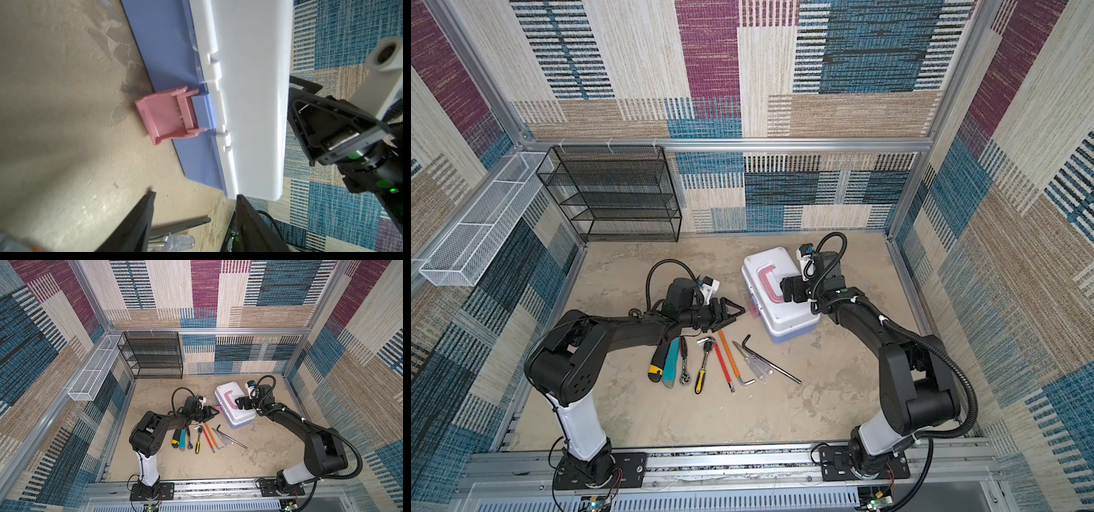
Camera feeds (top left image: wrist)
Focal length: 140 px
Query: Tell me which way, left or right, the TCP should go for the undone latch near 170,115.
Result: left
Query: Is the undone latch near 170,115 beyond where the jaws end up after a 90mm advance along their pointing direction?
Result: no
